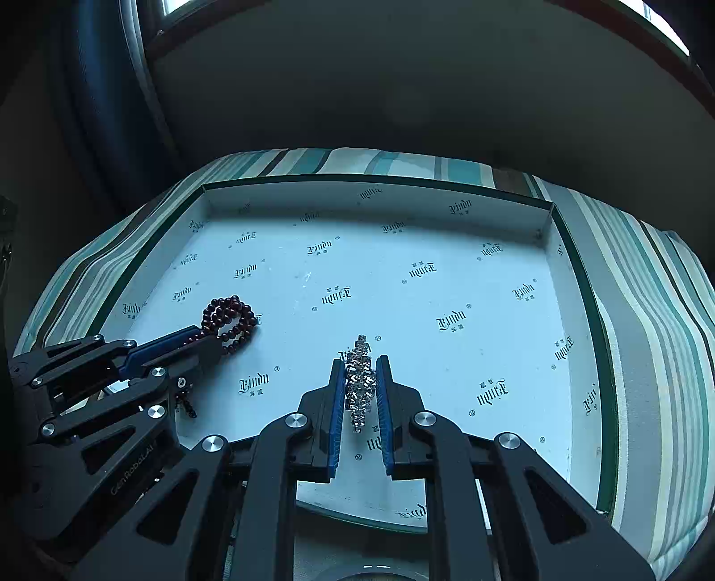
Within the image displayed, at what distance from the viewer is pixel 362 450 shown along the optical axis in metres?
0.115

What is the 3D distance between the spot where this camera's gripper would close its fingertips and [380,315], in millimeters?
43

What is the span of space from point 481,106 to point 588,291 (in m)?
0.483

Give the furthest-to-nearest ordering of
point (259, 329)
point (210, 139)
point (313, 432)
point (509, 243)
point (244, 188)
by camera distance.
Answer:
point (210, 139) > point (244, 188) > point (509, 243) > point (259, 329) > point (313, 432)

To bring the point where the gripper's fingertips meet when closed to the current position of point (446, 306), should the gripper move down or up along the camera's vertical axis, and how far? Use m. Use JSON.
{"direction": "up", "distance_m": 0.032}

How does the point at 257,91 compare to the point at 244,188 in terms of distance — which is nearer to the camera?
the point at 244,188

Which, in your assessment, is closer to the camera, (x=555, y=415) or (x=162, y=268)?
(x=555, y=415)

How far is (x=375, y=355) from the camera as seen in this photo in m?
0.146

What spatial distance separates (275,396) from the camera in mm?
135

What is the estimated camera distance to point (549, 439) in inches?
4.07

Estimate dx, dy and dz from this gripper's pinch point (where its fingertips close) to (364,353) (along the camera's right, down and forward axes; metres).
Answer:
(0.001, -0.010, 0.006)

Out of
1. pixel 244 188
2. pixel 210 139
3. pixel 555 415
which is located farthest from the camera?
pixel 210 139

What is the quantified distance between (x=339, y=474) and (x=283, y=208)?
0.701ft

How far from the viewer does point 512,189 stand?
10.59 inches

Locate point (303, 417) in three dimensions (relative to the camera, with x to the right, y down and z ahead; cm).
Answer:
(-1.7, 3.5, 7.5)

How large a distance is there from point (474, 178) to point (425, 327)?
0.227m

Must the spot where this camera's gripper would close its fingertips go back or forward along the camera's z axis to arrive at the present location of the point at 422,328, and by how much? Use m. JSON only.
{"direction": "forward", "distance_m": 0.024}

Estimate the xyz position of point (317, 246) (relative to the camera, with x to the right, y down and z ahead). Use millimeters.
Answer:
(-33, -40, 203)

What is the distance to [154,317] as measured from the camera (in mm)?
176

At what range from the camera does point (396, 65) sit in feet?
1.258

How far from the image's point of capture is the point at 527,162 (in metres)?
0.459

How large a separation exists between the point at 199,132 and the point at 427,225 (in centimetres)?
76.9

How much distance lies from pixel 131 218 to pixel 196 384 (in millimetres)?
438

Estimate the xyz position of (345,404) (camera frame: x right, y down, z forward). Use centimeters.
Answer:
(-0.7, 4.8, 11.9)

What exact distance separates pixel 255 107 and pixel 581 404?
0.762 m

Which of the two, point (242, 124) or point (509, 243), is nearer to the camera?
point (509, 243)

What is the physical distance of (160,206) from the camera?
35.2 centimetres
